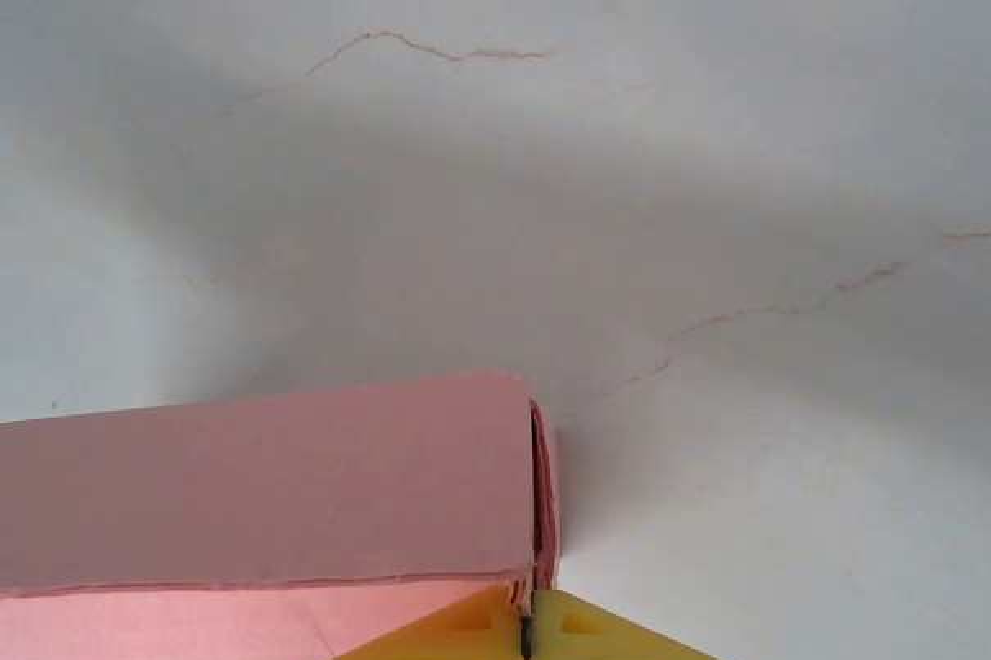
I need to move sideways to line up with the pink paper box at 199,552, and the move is 0.043 metres left.
